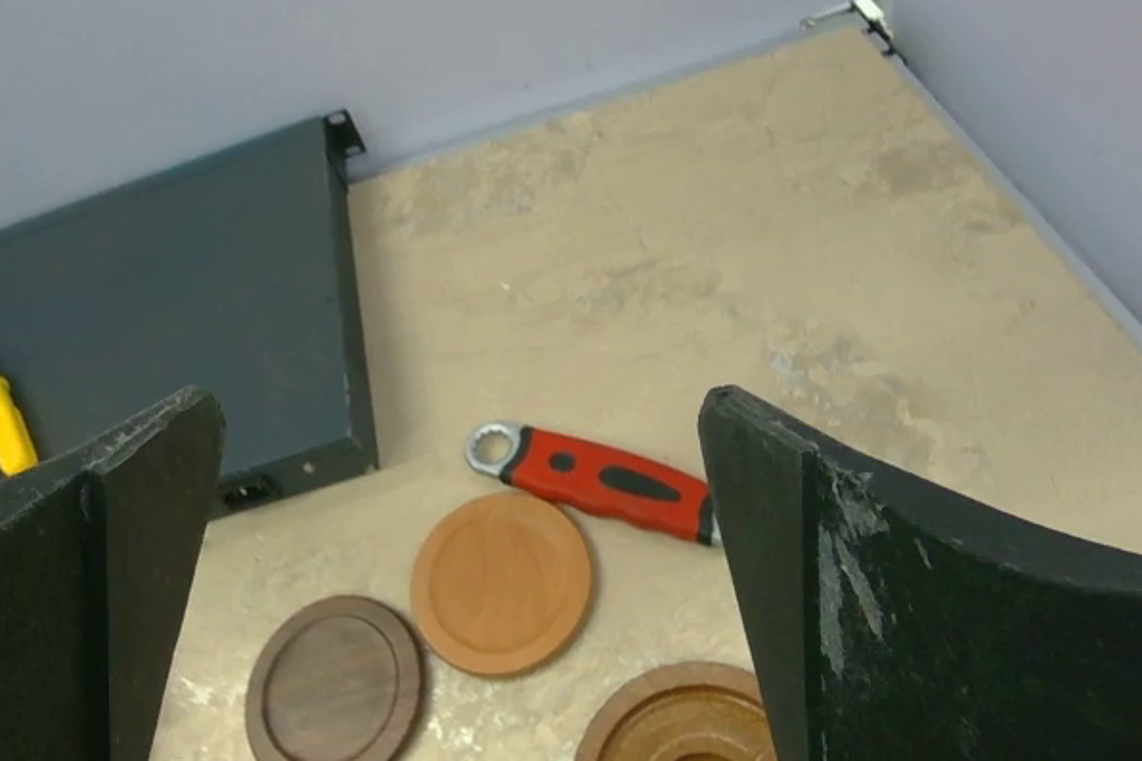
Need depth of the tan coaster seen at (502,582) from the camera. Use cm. 39.9 centimeters
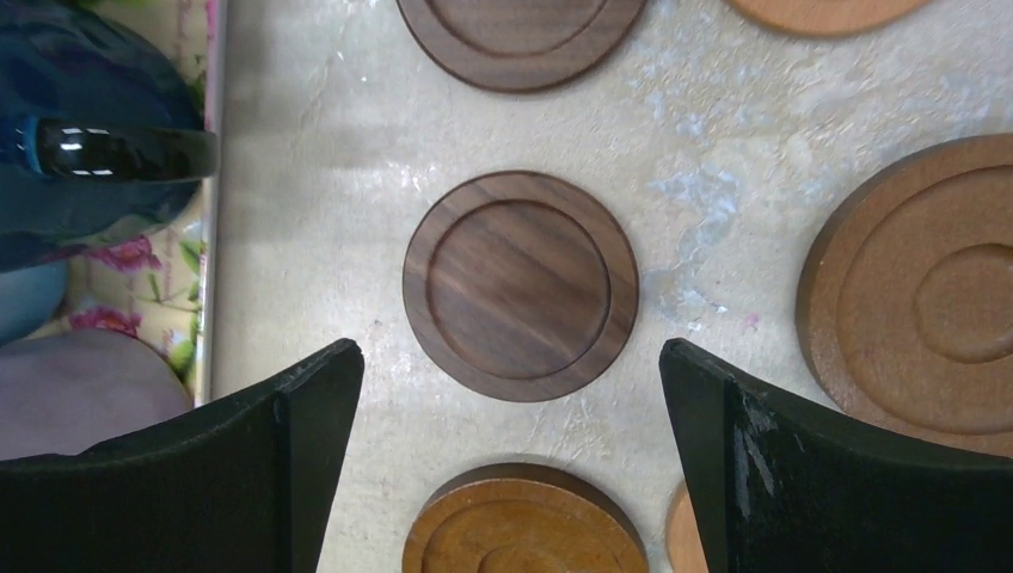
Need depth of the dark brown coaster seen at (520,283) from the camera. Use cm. 19.5 centimeters
